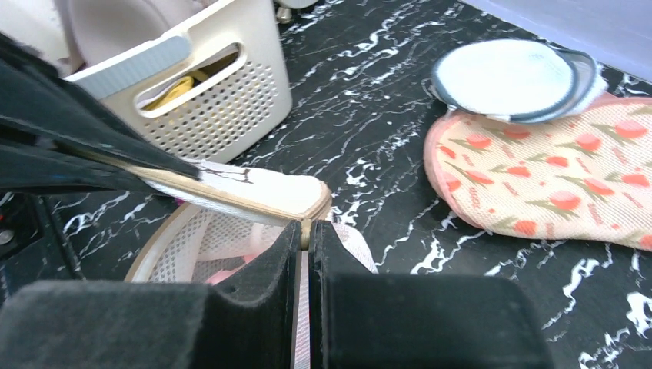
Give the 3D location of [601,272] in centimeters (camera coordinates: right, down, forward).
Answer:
(27.0, 8.3, 32.3)

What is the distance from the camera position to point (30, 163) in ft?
0.36

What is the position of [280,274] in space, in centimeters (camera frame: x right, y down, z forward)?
(-1.2, 2.2, 8.6)

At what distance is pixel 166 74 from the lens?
29.6 centimetres

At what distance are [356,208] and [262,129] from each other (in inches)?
6.47

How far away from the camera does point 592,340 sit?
0.29 m

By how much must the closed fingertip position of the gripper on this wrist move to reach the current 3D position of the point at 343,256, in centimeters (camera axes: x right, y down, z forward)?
(1.3, 0.3, -5.0)

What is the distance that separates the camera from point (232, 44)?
0.33 meters

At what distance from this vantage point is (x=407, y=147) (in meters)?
0.43

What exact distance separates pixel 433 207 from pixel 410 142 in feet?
0.32

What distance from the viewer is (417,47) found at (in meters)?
0.52

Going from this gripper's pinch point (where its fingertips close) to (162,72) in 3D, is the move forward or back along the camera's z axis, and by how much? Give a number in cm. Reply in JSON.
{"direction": "forward", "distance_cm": 14.5}

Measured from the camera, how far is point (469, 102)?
381mm

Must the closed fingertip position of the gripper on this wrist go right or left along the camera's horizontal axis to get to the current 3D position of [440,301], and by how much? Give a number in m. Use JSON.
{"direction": "right", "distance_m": 0.020}

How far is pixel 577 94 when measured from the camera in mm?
359

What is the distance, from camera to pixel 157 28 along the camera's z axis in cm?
35.5

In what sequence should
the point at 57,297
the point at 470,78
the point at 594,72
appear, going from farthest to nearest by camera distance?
the point at 470,78 > the point at 594,72 > the point at 57,297

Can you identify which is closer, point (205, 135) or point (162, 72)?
point (162, 72)

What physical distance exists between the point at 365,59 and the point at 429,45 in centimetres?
10.3

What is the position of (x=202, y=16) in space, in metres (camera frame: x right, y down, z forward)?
(-0.106, -0.147, 0.284)

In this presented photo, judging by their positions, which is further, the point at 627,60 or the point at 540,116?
the point at 627,60

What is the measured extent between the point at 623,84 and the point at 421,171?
30.9 centimetres

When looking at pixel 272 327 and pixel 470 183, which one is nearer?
pixel 272 327

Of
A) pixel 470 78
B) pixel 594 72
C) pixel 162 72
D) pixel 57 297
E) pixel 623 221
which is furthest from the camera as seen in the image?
pixel 470 78

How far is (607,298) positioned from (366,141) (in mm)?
299

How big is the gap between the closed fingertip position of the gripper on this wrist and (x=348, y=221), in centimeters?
23.6

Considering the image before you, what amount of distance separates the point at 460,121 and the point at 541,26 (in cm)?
27.1
